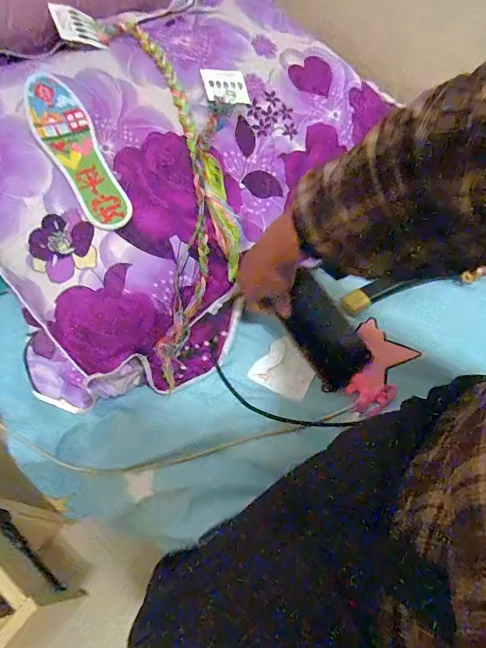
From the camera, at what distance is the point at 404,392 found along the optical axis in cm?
53.6

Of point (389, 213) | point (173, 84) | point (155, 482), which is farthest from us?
point (173, 84)

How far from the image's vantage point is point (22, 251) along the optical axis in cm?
48.3

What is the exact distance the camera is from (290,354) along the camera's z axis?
559 millimetres

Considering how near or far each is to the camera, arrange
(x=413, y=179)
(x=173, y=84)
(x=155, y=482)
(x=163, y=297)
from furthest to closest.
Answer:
(x=173, y=84)
(x=163, y=297)
(x=155, y=482)
(x=413, y=179)

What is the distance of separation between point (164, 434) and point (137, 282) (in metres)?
0.182

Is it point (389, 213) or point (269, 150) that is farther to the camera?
point (269, 150)

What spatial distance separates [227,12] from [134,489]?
725mm

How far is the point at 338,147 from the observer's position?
648 mm

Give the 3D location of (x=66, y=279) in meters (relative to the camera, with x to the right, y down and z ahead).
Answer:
(-0.205, -0.051, 0.479)

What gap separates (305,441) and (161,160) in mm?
399

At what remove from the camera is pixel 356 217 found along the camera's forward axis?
325mm

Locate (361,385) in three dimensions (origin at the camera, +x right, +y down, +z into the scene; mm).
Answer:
(155, 81, 542)

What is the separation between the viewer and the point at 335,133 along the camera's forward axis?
2.146 ft

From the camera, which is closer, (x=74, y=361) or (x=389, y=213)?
(x=389, y=213)

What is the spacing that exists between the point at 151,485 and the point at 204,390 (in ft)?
0.408

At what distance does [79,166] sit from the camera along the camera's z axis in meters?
0.504

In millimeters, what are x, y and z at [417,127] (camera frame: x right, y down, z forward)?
(111, -125, 264)

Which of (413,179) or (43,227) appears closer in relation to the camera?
(413,179)

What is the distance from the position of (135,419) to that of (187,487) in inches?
3.86

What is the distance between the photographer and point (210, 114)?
0.571 m

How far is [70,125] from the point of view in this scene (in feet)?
1.676

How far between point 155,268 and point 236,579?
1.143 ft
